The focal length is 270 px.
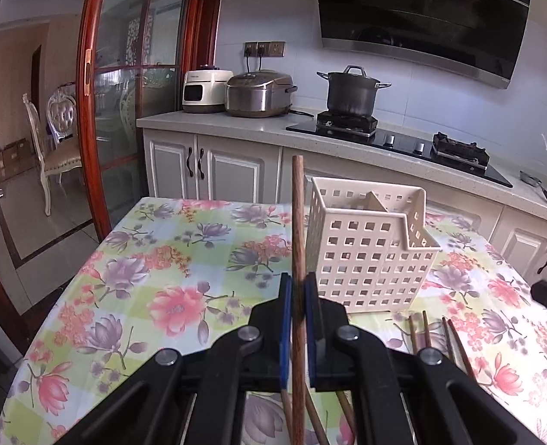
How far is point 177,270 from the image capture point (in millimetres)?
371

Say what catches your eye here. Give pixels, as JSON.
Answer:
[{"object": "brown wooden chopstick", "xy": [297, 234]}]

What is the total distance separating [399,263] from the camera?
0.268m

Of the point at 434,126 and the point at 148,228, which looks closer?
the point at 148,228

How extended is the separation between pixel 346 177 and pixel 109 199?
1.242m

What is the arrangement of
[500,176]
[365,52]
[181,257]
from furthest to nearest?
[365,52]
[500,176]
[181,257]

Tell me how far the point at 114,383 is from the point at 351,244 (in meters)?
0.290

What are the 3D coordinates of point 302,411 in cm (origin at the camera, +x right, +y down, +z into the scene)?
(1.2, 9.3, 10.7)

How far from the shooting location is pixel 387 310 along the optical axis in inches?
12.16

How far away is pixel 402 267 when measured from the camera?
273 mm

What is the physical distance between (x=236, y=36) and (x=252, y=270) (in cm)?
150.8

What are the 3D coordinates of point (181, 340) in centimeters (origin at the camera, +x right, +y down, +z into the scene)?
(-10.6, 13.2, 26.6)

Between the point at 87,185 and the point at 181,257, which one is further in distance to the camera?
the point at 87,185

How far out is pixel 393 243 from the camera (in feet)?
0.844

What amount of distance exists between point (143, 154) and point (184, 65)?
1.945ft

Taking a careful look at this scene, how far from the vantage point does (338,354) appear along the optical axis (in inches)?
2.74

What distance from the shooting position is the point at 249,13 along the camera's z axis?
3.951 feet

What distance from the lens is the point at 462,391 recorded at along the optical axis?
4.3cm
